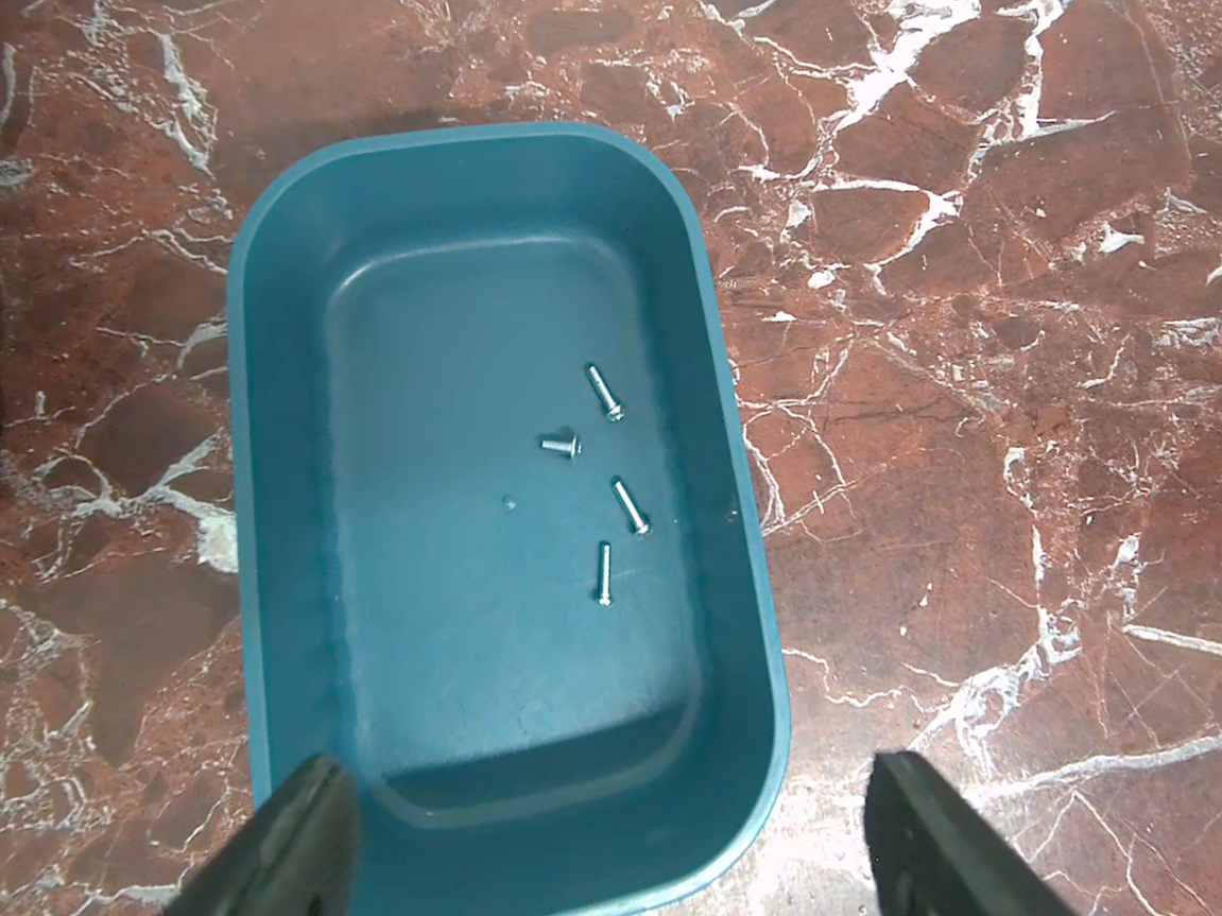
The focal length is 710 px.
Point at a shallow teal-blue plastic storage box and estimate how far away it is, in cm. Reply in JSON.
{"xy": [558, 737], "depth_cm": 27.9}
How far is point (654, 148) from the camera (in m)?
0.338
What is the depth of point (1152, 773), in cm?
30.3
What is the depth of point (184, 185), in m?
0.310
